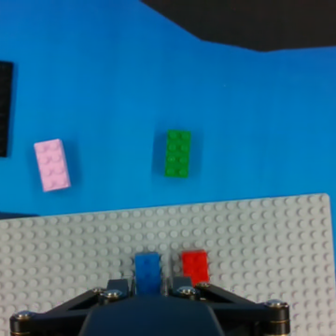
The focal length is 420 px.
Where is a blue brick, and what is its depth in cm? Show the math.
Pixel: (149, 267)
Endpoints: (134, 274), (160, 273)
Span in the image = √((160 − 134)² + (274 − 273)²) = 26 px
Real span ≈ 1.7 cm
Distance from the camera = focal length × real span / span in the image = 420 × 1.7 / 26 = 27.5 cm
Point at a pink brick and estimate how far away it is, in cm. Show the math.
Pixel: (51, 165)
Endpoints: (47, 141), (57, 189)
Span in the image = √((57 − 47)² + (189 − 141)²) = 49 px
Real span ≈ 3.2 cm
Distance from the camera = focal length × real span / span in the image = 420 × 3.2 / 49 = 27.4 cm
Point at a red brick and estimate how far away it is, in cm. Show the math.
Pixel: (194, 266)
Endpoints: (183, 268), (207, 266)
Span in the image = √((207 − 183)² + (268 − 266)²) = 24 px
Real span ≈ 1.6 cm
Distance from the camera = focal length × real span / span in the image = 420 × 1.6 / 24 = 28.0 cm
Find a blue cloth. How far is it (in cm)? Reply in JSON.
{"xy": [272, 111], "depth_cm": 28.7}
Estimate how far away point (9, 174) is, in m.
0.282
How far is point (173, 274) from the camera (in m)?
0.284
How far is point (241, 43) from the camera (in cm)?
28.6
